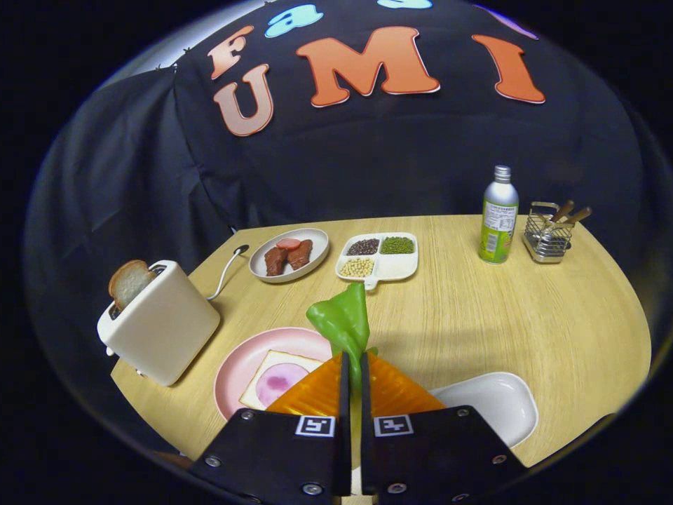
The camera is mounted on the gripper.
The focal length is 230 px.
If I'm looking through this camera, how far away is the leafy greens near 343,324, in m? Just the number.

0.146

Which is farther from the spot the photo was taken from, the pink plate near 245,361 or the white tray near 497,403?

pink plate

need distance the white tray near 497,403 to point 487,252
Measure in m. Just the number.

0.294

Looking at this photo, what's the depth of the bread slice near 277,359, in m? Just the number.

0.271

